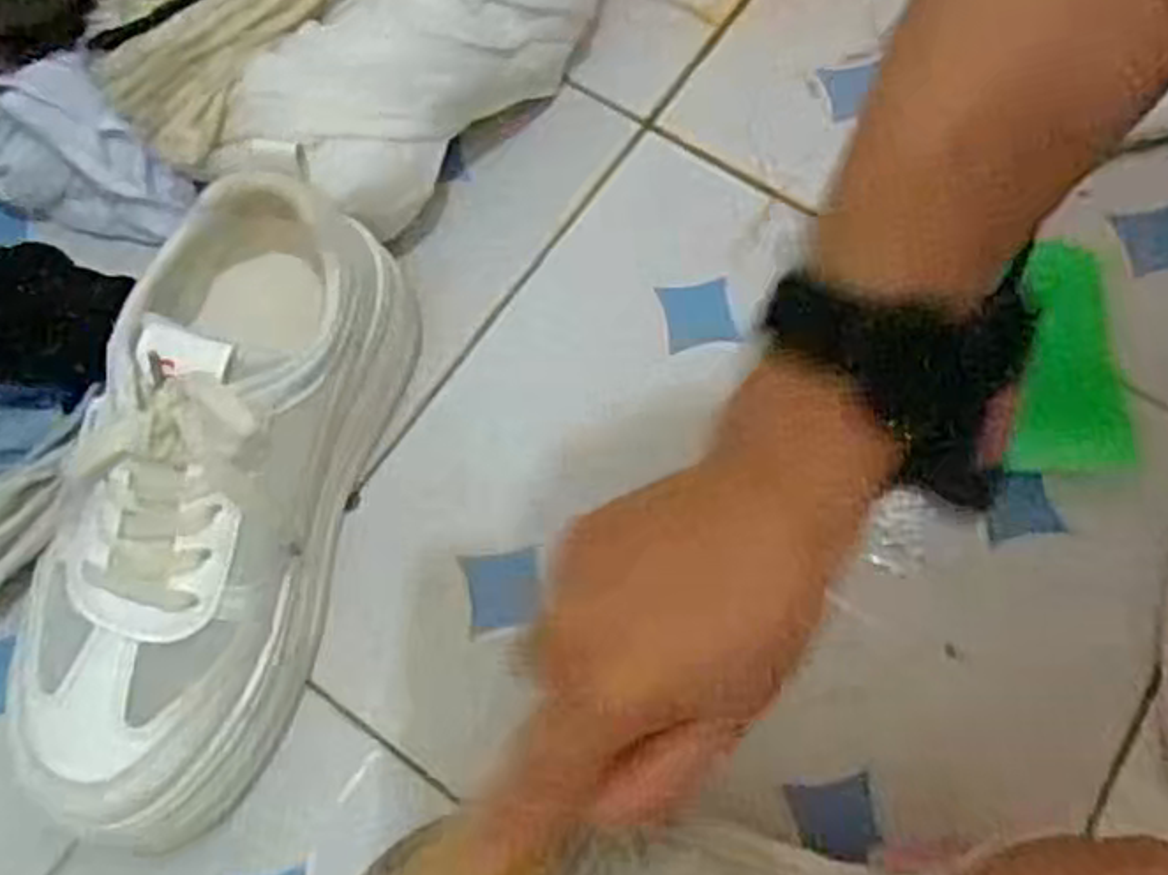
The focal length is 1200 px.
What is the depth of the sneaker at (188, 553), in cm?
44.0
